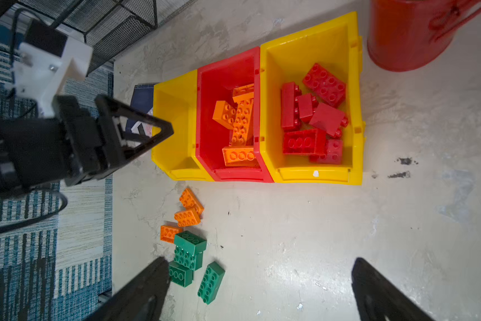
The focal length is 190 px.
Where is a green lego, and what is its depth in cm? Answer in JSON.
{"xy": [188, 240], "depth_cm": 38.7}
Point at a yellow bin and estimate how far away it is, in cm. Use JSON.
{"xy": [327, 44], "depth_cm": 24.2}
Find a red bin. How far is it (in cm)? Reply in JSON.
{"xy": [412, 27], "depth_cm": 17.5}
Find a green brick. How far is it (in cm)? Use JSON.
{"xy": [214, 274], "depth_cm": 35.5}
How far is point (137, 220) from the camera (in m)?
0.52
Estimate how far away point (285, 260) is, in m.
0.31
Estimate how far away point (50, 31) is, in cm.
18.3
